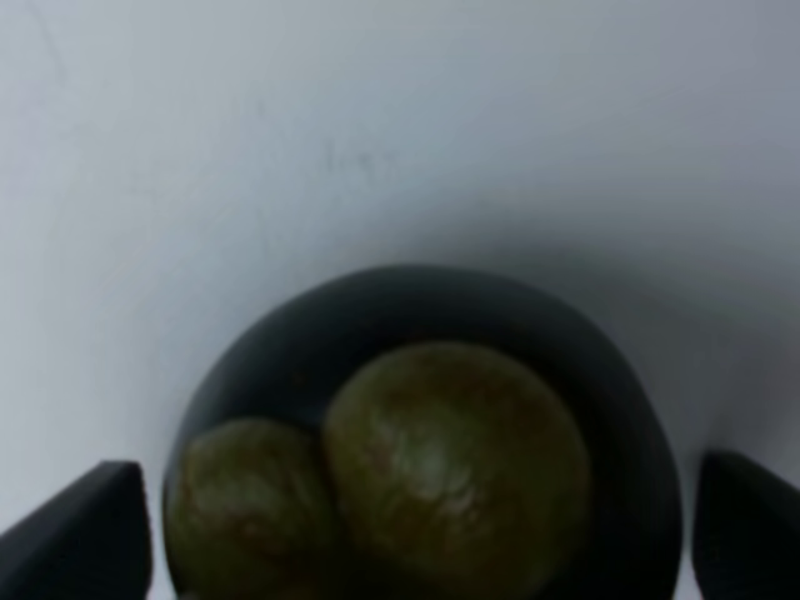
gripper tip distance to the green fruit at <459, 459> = 5.2 cm
